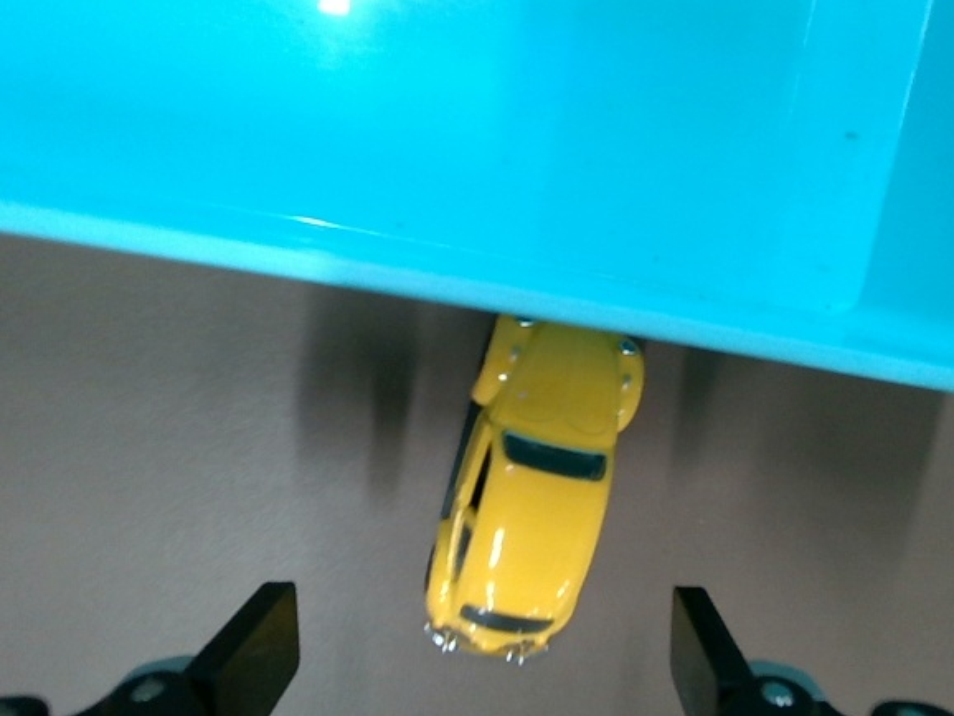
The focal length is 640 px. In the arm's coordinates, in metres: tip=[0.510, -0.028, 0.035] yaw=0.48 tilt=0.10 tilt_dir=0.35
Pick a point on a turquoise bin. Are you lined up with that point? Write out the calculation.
Turquoise bin: at (794, 167)
Going straight down, the gripper lands at: (488, 576)
Error right in the image ≈ 0.103 m
Error up in the image ≈ 0.119 m
Image right, in the arm's axes = (cos(yaw), sin(yaw)) = (cos(0.48), sin(0.48)) = (0.887, 0.462)
Image up, in the arm's axes = (-sin(yaw), cos(yaw)) = (-0.462, 0.887)
Move = error right × image right + error up × image up = 0.103 × (0.887, 0.462) + 0.119 × (-0.462, 0.887) = (0.036, 0.153) m
New position = tip + move = (0.510, -0.028) + (0.036, 0.153) = (0.546, 0.125) m
Length of the move = √(0.036² + 0.153²) = 0.157 m
Lined up (within 0.02 m)? 0.157 ≥ 0.02, so no
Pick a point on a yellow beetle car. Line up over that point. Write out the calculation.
Yellow beetle car: at (558, 386)
Going straight down, the gripper lands at: (488, 576)
Error right in the image ≈ 0.021 m
Error up in the image ≈ 0.052 m
Image right, in the arm's axes = (cos(yaw), sin(yaw)) = (cos(0.48), sin(0.48)) = (0.887, 0.462)
Image up, in the arm's axes = (-sin(yaw), cos(yaw)) = (-0.462, 0.887)
Move = error right × image right + error up × image up = 0.021 × (0.887, 0.462) + 0.052 × (-0.462, 0.887) = (-0.005, 0.056) m
New position = tip + move = (0.510, -0.028) + (-0.005, 0.056) = (0.505, 0.028) m
Length of the move = √((-0.005)² + 0.056²) = 0.056 m
Lined up to begin with (within 0.02 m)? 0.056 ≥ 0.02, so no
